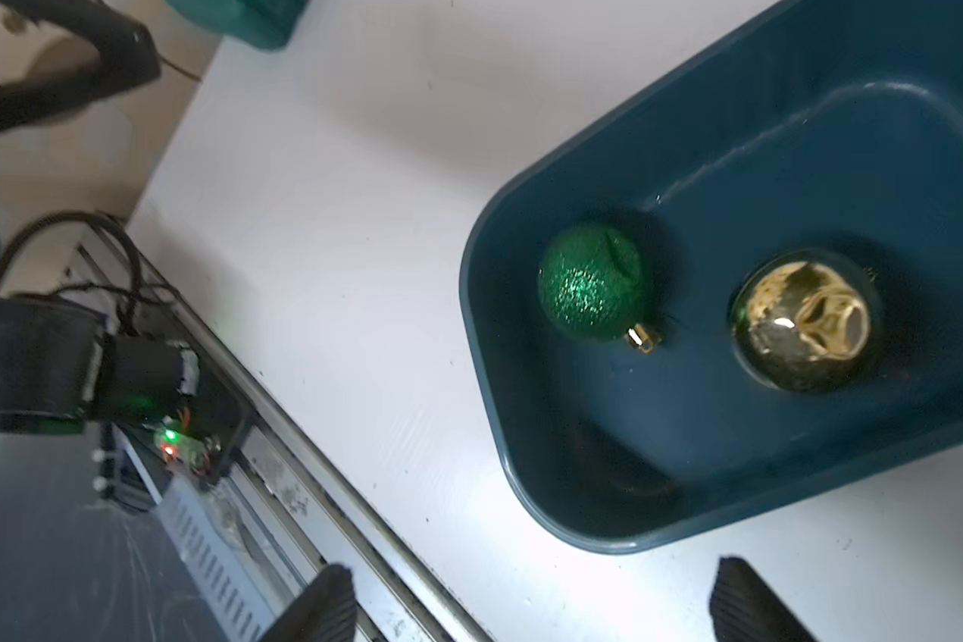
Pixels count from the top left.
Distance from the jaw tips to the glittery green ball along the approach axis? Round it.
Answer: 16 cm from the fingertips.
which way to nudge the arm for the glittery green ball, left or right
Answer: Right, no doubt.
